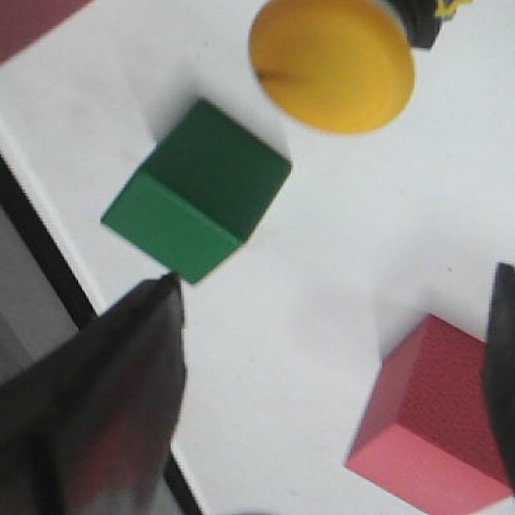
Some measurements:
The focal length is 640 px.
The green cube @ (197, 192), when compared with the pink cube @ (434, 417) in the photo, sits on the left.
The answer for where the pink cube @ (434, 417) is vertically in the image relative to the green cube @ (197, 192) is down.
